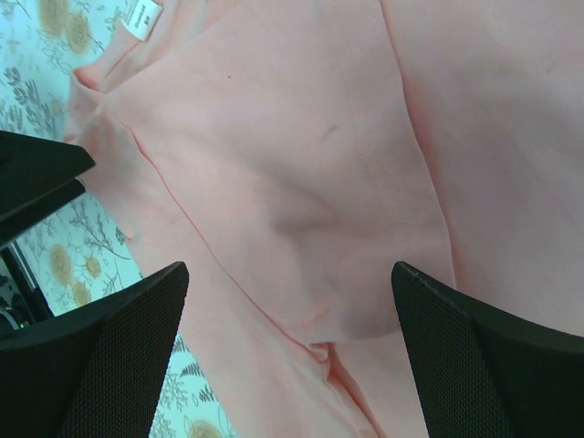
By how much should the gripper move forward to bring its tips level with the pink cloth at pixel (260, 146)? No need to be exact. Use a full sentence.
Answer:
In the pointing direction, the distance still to close between the jaws and the pink cloth at pixel (260, 146) is 0.08 m.
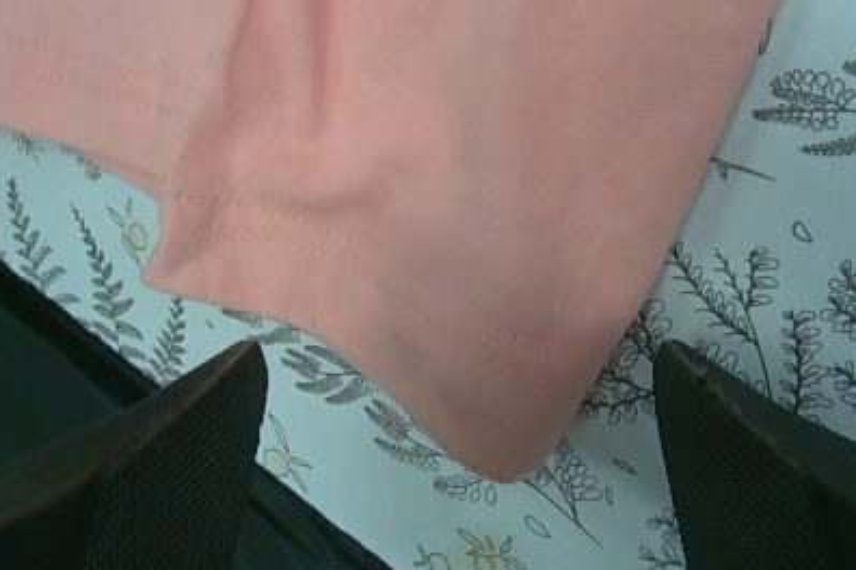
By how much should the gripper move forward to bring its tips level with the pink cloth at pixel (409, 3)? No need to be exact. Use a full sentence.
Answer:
In the pointing direction, the distance still to close between the jaws and the pink cloth at pixel (409, 3) is 0.07 m.
